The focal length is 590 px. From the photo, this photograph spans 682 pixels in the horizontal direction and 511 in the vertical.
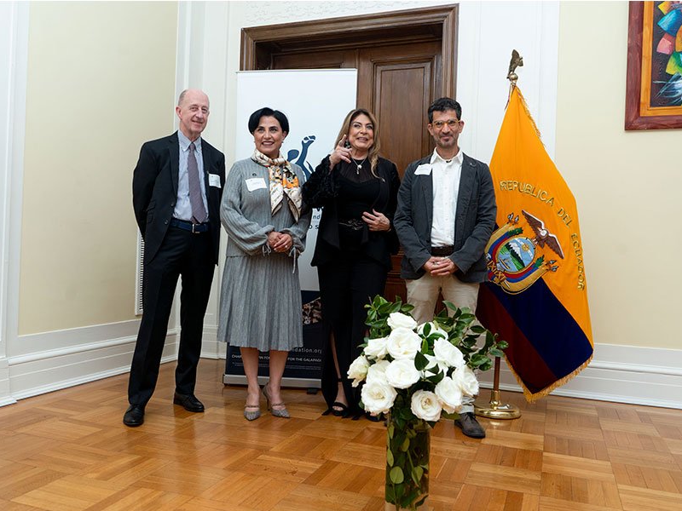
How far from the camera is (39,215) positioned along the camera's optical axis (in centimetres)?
325

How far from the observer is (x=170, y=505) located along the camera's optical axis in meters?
1.86

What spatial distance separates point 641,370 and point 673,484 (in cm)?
142

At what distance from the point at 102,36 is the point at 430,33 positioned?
2193mm

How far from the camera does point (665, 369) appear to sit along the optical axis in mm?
3514

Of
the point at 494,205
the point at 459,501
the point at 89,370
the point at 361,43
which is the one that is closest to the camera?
the point at 459,501

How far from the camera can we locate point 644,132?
3588 mm

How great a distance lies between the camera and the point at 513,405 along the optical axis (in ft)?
11.0

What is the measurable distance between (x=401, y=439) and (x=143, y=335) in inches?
65.4

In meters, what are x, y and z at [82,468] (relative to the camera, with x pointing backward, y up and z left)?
(-2.15, -0.79, 0.95)

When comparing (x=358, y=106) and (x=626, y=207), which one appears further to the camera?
(x=358, y=106)

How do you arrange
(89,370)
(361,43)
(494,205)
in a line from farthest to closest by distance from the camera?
(361,43) > (89,370) > (494,205)

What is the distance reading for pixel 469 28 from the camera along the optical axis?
392 cm

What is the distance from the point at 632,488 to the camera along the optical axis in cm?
218

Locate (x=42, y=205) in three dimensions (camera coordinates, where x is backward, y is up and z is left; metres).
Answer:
(-3.26, 0.28, 1.67)

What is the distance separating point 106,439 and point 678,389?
10.2ft

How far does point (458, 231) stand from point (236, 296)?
114cm

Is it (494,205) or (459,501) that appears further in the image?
(494,205)

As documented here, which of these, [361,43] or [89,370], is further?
[361,43]

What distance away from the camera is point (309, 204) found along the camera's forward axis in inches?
119

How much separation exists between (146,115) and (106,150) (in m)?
0.48

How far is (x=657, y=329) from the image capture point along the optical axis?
3559mm

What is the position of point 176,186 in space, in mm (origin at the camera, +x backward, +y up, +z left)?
(-2908, 345, 819)
